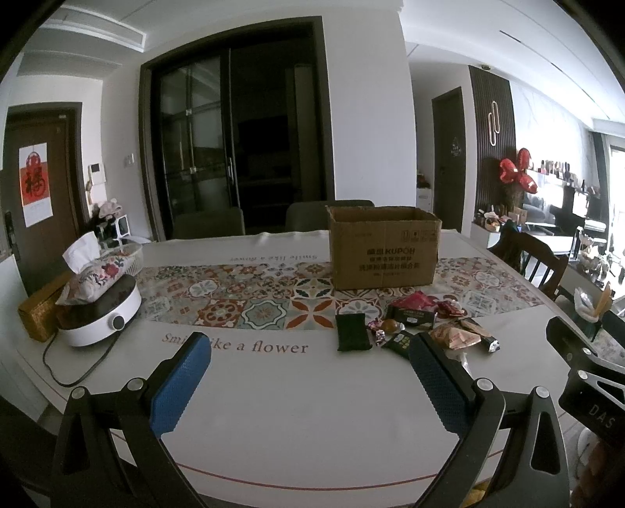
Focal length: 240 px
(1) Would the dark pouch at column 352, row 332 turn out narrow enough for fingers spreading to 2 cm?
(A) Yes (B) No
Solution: (B)
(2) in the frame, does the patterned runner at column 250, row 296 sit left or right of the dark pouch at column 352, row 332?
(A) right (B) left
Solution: (B)
